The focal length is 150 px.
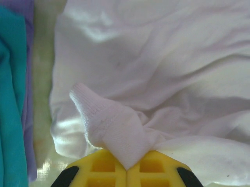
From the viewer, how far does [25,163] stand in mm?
154

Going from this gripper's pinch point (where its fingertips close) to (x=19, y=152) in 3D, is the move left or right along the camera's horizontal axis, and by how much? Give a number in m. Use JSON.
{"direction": "left", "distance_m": 0.105}

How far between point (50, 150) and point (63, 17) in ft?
0.539

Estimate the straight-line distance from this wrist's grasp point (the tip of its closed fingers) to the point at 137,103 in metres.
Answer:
0.121

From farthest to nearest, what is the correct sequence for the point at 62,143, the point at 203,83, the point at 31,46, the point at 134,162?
the point at 203,83
the point at 62,143
the point at 31,46
the point at 134,162

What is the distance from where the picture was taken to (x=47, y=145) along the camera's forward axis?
19.1cm

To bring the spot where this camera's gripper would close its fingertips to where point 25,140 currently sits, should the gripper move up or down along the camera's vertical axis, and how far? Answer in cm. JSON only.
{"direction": "down", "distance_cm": 2.3}

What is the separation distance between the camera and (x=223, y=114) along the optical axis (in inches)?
9.53

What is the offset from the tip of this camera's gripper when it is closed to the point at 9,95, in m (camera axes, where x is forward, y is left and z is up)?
(0.044, 0.107, 0.027)

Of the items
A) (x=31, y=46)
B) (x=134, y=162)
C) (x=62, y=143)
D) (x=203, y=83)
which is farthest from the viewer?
(x=203, y=83)

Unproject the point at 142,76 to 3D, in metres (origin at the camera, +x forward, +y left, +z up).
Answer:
(0.209, -0.024, 0.024)

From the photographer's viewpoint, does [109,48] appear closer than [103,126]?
No

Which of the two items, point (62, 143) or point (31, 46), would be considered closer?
point (31, 46)

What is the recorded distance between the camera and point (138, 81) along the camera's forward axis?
0.685ft

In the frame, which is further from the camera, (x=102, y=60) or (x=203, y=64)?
(x=203, y=64)

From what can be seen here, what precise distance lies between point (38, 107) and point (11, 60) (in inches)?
2.61

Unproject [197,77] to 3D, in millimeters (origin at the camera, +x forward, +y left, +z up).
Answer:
(229, -109, 24)

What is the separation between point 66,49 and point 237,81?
0.869 feet

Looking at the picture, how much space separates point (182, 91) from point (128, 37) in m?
0.111

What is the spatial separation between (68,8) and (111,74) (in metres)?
0.094

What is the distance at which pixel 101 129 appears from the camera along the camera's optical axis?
7.9cm

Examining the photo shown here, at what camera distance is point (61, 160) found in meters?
0.196

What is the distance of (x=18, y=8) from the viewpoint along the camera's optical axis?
0.156 m

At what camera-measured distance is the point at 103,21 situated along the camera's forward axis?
0.626 feet

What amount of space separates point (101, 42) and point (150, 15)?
0.077 m

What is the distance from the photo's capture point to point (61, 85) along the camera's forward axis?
187mm

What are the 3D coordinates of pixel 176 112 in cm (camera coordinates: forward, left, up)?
(22.9, -7.7, -2.9)
